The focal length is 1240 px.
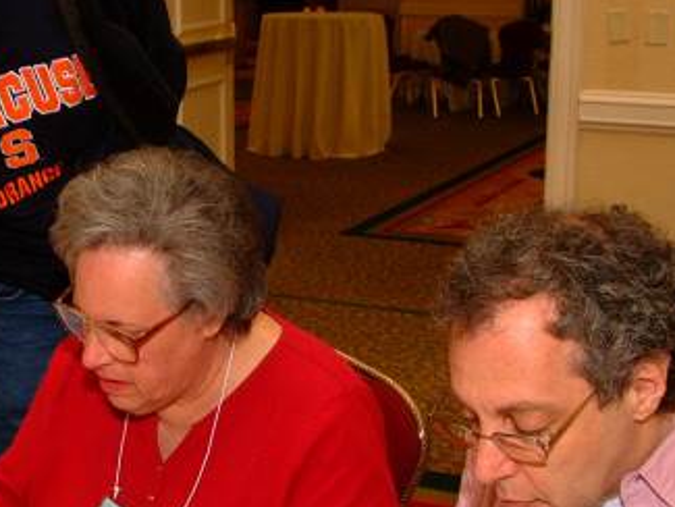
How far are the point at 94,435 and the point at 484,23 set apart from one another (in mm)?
10907

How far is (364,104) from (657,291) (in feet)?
24.7

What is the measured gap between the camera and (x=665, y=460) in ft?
4.27

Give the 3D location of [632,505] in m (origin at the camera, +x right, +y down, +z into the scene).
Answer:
(0.30, 0.26, 1.33)

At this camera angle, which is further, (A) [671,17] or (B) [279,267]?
(B) [279,267]

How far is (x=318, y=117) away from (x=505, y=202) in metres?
1.75

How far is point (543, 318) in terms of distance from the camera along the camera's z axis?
1207 millimetres

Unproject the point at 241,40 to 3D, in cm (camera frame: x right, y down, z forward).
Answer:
(-120, -266, 1541)

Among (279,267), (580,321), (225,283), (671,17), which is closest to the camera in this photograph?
(580,321)

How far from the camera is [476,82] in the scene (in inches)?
431

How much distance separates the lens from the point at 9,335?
212 cm

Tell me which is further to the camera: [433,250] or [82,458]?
[433,250]

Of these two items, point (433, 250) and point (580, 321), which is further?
point (433, 250)

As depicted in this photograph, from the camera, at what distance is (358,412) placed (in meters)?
1.55

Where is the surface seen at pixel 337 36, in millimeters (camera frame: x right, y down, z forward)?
(-7, -1463, 8394)

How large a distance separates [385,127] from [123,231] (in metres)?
7.55

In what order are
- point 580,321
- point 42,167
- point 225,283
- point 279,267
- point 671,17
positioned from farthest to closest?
1. point 279,267
2. point 671,17
3. point 42,167
4. point 225,283
5. point 580,321

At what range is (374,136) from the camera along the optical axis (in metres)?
8.83

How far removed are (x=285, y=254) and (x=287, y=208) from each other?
972 mm

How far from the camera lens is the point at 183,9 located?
5.69m

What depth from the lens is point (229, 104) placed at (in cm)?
630

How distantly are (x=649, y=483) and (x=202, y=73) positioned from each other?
15.9 ft

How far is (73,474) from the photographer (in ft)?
5.45
